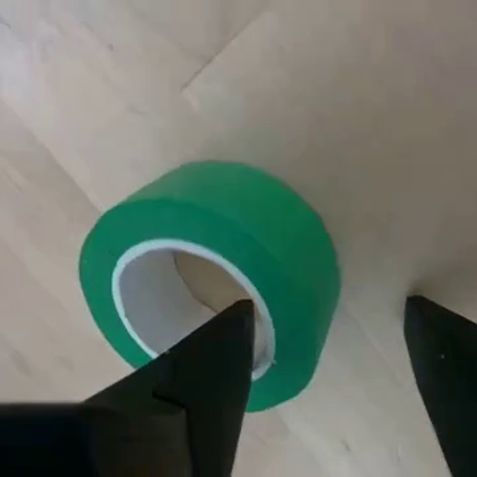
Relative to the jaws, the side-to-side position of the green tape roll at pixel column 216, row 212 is 0.025 m to the left.
